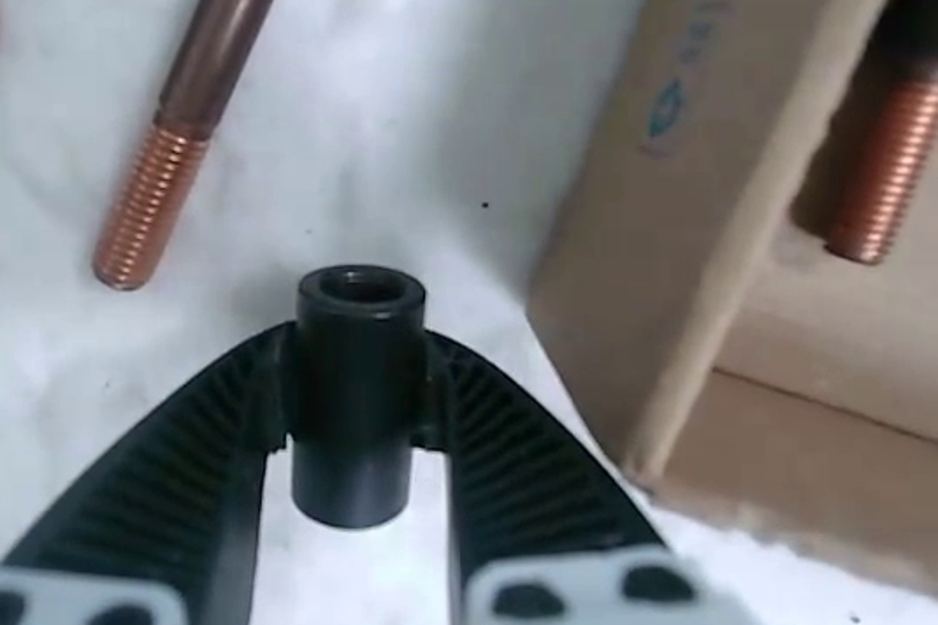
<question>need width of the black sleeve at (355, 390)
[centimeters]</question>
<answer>Around 2.5 cm.</answer>
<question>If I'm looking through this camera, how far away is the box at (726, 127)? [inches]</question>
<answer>Around 3.4 in.</answer>
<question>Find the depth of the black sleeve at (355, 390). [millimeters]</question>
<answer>Around 114 mm.</answer>
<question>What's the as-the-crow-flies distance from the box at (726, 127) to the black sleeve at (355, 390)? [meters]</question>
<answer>Around 0.061 m.</answer>
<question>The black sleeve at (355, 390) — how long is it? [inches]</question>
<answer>Around 1.6 in.</answer>
